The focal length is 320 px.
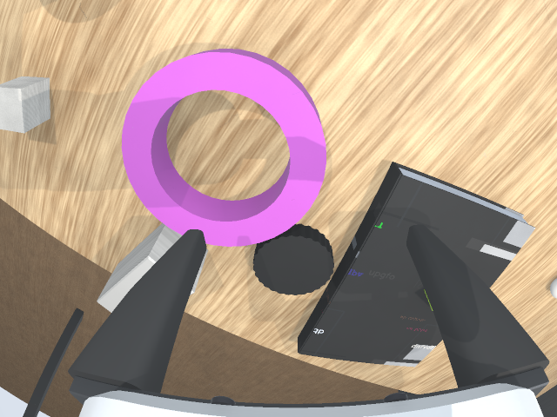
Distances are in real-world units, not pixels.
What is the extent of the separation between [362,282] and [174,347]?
1405 mm

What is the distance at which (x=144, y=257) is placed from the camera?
0.597 feet

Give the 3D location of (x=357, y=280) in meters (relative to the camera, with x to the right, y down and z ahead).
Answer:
(0.054, 0.050, 0.214)

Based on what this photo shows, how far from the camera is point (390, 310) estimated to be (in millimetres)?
231

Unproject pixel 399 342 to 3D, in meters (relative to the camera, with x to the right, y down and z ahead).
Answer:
(0.106, 0.120, 0.255)

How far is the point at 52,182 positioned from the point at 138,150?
106 millimetres

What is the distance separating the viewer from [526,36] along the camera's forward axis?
0.133m

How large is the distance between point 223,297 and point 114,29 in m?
0.211

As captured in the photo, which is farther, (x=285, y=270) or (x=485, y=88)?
(x=285, y=270)

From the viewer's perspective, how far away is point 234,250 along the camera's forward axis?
0.228m

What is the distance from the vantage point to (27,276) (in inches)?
47.13

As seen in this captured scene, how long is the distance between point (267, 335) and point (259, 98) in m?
0.217

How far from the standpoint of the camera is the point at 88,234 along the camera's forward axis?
0.229 metres

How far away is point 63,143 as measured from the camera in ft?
0.618

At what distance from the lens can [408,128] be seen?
17.3cm
